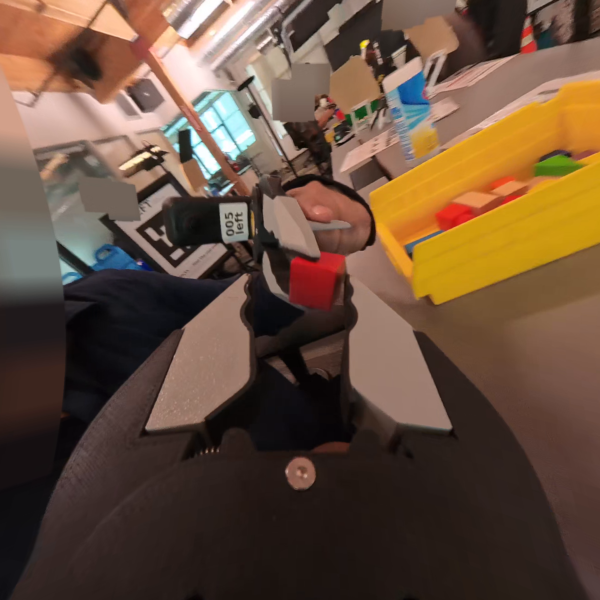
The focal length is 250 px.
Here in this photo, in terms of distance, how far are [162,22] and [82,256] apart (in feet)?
11.184

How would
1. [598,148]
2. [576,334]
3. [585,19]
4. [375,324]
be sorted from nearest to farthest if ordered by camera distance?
[375,324], [576,334], [598,148], [585,19]

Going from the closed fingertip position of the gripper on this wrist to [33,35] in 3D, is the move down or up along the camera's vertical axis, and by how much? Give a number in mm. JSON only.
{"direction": "up", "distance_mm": 3095}

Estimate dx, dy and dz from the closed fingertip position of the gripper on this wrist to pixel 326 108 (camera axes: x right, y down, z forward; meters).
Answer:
(0.361, -2.598, 3.289)

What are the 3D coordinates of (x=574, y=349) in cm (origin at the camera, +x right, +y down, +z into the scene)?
(23.2, 4.1, 21.2)

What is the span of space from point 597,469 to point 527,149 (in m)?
0.425

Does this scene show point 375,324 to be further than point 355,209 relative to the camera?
No

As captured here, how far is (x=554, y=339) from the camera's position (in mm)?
225

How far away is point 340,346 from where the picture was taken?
1.440 m

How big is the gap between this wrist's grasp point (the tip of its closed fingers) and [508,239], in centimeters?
24.1

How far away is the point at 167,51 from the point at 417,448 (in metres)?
6.267

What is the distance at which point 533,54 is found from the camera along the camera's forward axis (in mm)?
848

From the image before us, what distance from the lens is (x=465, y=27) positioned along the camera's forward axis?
147.9cm

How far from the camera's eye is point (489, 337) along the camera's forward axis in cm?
25.5

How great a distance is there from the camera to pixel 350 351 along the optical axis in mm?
83

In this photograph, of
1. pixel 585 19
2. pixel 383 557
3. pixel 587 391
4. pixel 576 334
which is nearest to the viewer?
pixel 383 557

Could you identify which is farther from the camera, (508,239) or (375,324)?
(508,239)

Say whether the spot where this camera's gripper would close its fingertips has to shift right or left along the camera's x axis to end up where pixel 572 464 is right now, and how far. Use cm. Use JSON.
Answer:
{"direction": "right", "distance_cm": 18.2}

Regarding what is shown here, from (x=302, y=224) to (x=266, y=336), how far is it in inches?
17.74

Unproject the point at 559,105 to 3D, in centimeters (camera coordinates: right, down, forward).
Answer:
(35.9, -26.9, 34.8)

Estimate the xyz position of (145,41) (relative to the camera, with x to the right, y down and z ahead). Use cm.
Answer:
(-221.8, -372.3, 362.0)

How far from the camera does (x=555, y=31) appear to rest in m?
2.544

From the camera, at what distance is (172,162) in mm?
4185

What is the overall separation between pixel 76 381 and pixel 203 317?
0.892 ft

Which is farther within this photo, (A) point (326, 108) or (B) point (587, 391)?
(A) point (326, 108)

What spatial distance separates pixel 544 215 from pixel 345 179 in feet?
2.664

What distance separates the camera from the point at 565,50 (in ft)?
2.349
